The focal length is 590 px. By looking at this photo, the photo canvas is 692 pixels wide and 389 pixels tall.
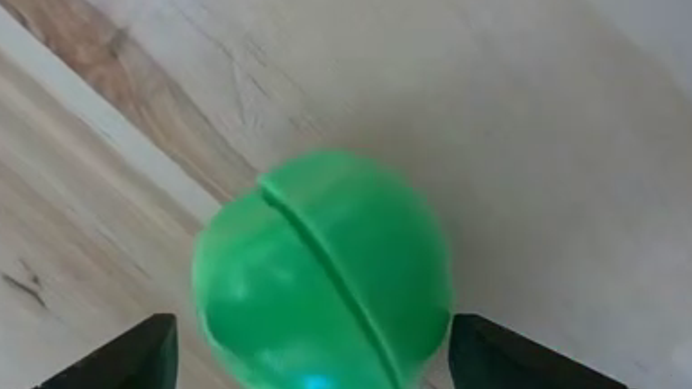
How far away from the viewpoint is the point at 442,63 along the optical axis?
14.6 cm

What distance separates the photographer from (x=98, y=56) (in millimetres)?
143

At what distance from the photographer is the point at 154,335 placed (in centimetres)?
8.8

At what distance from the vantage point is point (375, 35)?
0.477 feet

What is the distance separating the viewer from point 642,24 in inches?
5.79

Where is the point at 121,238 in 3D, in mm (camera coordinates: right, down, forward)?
(-58, 11, 145)

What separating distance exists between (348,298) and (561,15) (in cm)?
9.0

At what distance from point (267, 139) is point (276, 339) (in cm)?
6.0

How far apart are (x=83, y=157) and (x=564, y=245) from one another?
12.2 cm

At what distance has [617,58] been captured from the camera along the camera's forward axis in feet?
0.483

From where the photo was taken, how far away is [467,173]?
0.147 meters

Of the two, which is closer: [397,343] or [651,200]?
[397,343]

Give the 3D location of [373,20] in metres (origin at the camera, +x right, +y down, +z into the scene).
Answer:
(0.006, -0.041, 0.145)

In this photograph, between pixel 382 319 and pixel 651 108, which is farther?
pixel 651 108

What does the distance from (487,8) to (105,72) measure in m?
0.094

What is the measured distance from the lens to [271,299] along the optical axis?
10.0 centimetres

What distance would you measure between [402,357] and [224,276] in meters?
0.035

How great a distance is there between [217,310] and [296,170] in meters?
0.031

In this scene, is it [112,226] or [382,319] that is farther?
[112,226]

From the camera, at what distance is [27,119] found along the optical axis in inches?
5.64

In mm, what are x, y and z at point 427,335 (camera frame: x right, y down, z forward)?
(15, 26, 109)
